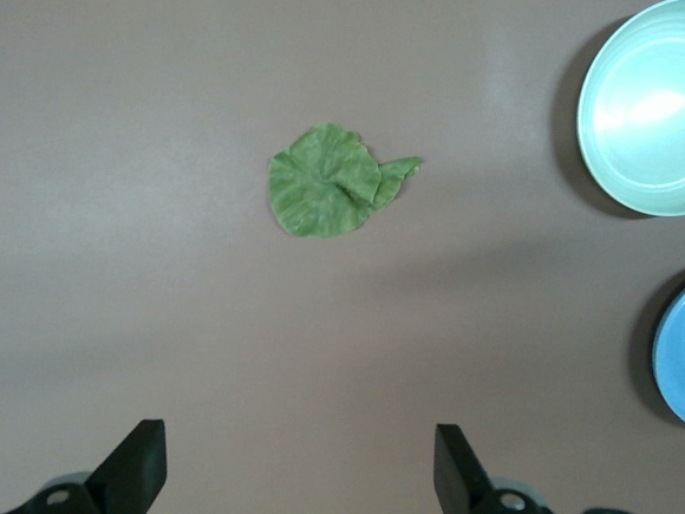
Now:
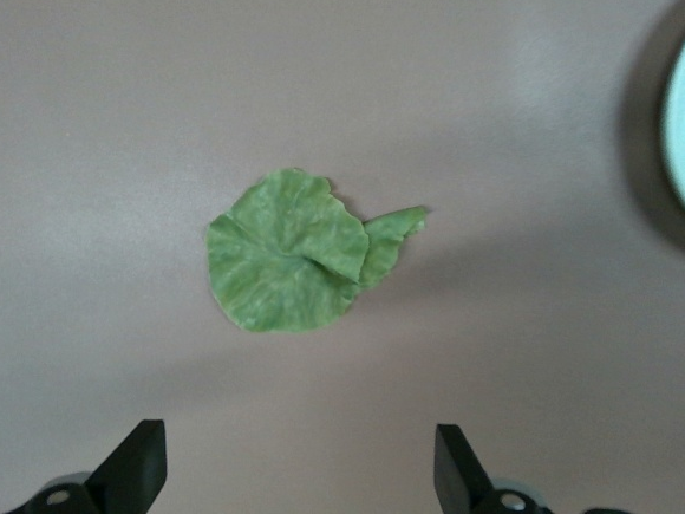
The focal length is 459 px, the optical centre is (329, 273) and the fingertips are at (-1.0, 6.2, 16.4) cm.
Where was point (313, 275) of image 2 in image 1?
[341, 197]
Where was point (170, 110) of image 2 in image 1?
[254, 76]
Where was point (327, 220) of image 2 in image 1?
[355, 159]
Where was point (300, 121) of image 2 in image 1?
[342, 92]
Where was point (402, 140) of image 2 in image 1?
[408, 111]
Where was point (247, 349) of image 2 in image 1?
[289, 252]
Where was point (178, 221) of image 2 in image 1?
[251, 154]
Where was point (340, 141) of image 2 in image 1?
[367, 108]
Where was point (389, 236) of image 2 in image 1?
[394, 175]
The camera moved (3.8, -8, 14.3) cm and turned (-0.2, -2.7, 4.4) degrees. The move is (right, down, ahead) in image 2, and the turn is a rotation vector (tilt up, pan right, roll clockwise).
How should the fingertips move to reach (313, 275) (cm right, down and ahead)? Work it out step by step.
Same point in image 1: (341, 197)
Lens distortion: small
With the camera's turn undone = (341, 197) rotated by (0.2, 2.7, -4.4) degrees = (357, 194)
Parallax in y = 194 − 275 = -81 px
Pixels from centre = 194 − 273 = -79 px
Depth = (focal length × move down − pixels from centre × move ahead) / parallax = (459 × (-8) − (-79) × 14.3) / (-81) = (-3672 − (-1129.7)) / (-81) = -2542.3 / (-81) = 31.4 cm
Right of the camera = (x − centre x) × depth / focal length = (313 − 329) × 31.4 / 459 = -1.1 cm
Down from the camera = (y − centre y) × depth / focal length = (275 − 273) × 31.4 / 459 = 0.1 cm
From the fingertips = (right, down, depth) − fingertips = (-1.1, 0.1, 31.4) − (-1.0, 6.2, 16.4) = (-0.1, -6.1, 15.0) cm
Between the fingers? no
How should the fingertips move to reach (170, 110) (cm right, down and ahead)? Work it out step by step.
Same point in image 1: (254, 76)
Lens distortion: small
With the camera's turn undone = (254, 76) rotated by (0.2, 2.7, -4.4) degrees = (261, 81)
Parallax in x = 261 − 170 = 91 px
Pixels from centre = 261 − 329 = -68 px
Depth = (focal length × move right − pixels from centre × move ahead) / parallax = (459 × 3.8 − (-68) × 14.3) / 91 = (1744.2 − (-972.4)) / 91 = 2716.6 / 91 = 29.9 cm
Right of the camera = (x − centre x) × depth / focal length = (170 − 329) × 29.9 / 459 = -10.4 cm
Down from the camera = (y − centre y) × depth / focal length = (110 − 273) × 29.9 / 459 = -10.6 cm
From the fingertips = (right, down, depth) − fingertips = (-10.4, -10.6, 29.9) − (-1.0, 6.2, 16.4) = (-9.4, -16.8, 13.5) cm
Between the fingers? no
